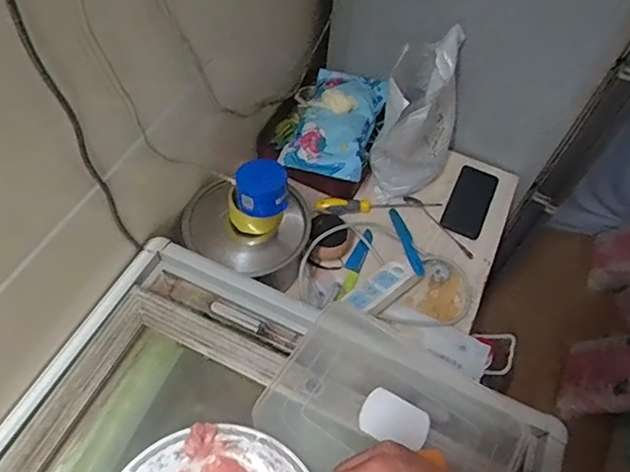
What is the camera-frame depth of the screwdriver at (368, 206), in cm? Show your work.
Edge pixels: (314, 206), (441, 206)
True size across the line of sight ≈ 24.2 cm
Size in the image = 441 − 314 = 127 px
Focal length ≈ 510 px
Depth = focal length × true size / size in the image = 510 × 24.2 / 127 = 97.2 cm
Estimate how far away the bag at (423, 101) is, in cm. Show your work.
Edge pixels: (454, 25), (411, 194)
True size across the line of sight ≈ 31.4 cm
Size in the image = √((454 − 411)² + (194 − 25)²) = 174 px
Depth = focal length × true size / size in the image = 510 × 31.4 / 174 = 92.0 cm
